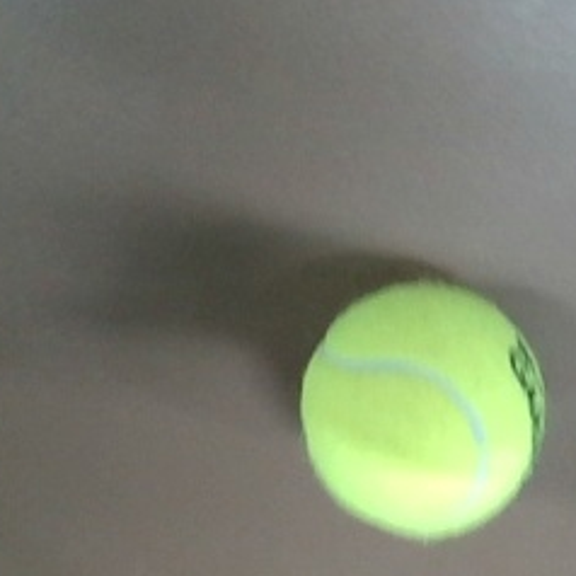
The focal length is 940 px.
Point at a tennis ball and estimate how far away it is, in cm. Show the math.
Position in the image: (424, 390)
Endpoints: (361, 518), (486, 300)
Size in the image = √((486 − 361)² + (518 − 300)²) = 251 px
Actual size ≈ 6.8 cm
Distance = focal length × actual size / size in the image = 940 × 6.8 / 251 = 25.5 cm
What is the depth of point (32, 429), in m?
0.305
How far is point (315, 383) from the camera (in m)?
0.243
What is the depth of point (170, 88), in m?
0.268
